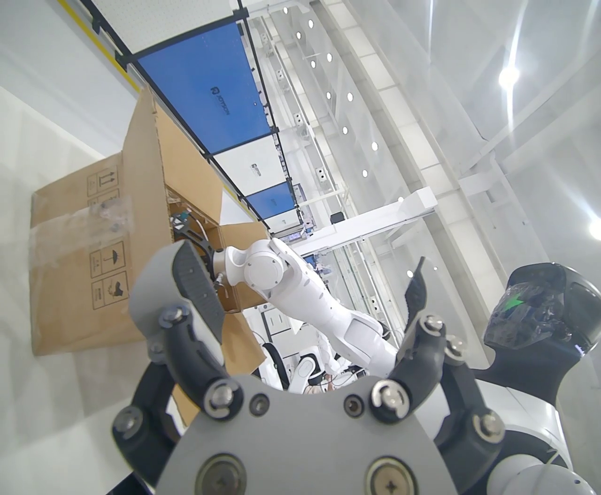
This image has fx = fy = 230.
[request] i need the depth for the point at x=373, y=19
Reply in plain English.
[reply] Depth: 4.75m.
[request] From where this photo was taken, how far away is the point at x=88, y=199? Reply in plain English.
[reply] 0.28m from the camera.
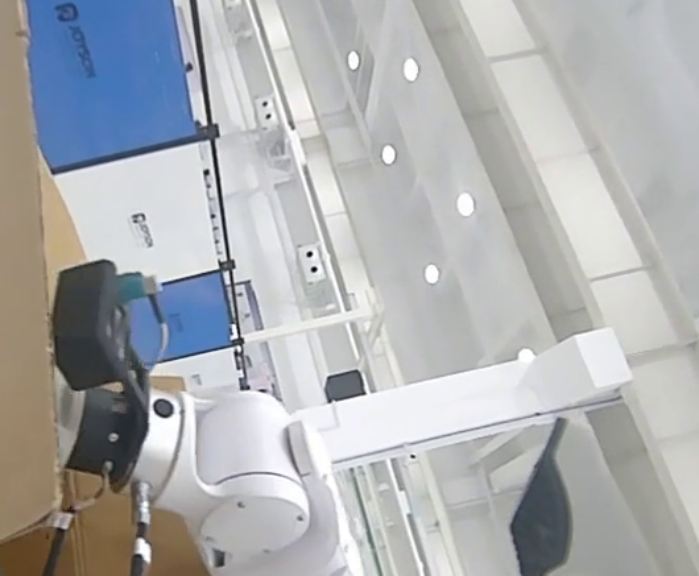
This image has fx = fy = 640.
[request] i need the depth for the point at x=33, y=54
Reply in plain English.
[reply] Depth: 2.56m.
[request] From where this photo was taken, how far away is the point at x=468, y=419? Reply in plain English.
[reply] 4.99m from the camera.
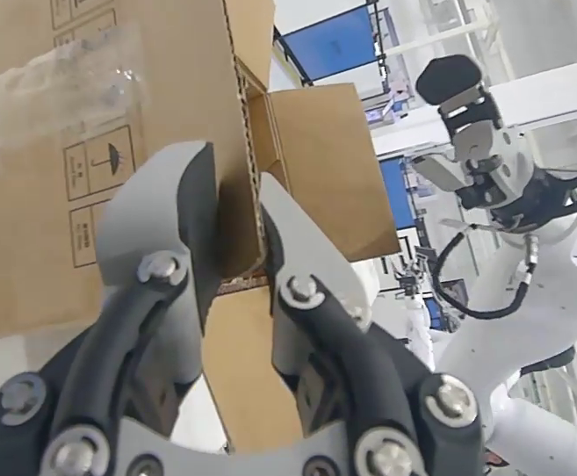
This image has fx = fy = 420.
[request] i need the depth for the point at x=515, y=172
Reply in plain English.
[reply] Depth: 0.38m.
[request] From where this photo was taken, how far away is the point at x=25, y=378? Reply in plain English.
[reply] 0.07m from the camera.
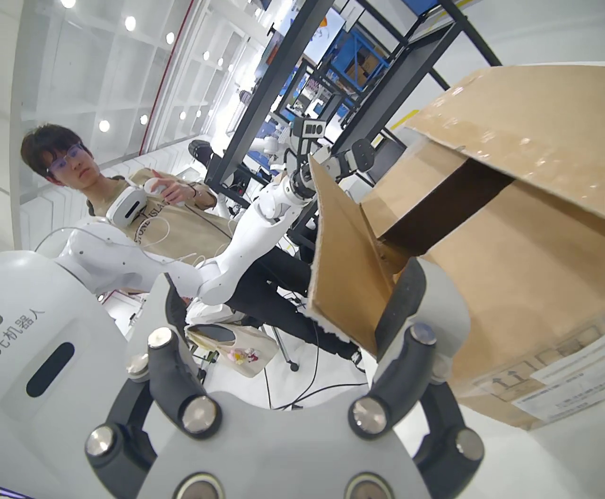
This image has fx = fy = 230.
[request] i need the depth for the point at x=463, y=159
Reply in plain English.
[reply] Depth: 0.23m.
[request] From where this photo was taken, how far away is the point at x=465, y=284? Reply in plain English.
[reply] 0.16m from the camera.
